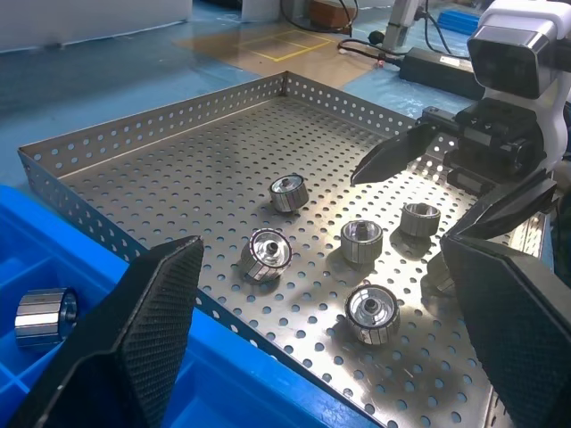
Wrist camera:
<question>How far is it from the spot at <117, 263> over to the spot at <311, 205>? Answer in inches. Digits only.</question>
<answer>8.2</answer>
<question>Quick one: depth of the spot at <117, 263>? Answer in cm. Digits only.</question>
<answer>18.8</answer>
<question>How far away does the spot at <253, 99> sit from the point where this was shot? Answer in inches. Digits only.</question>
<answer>20.9</answer>
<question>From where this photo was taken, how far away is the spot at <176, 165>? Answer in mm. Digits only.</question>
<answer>378</answer>
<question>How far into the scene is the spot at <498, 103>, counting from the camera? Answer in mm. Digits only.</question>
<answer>230</answer>
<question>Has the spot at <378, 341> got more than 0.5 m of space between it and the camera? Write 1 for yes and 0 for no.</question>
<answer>0</answer>
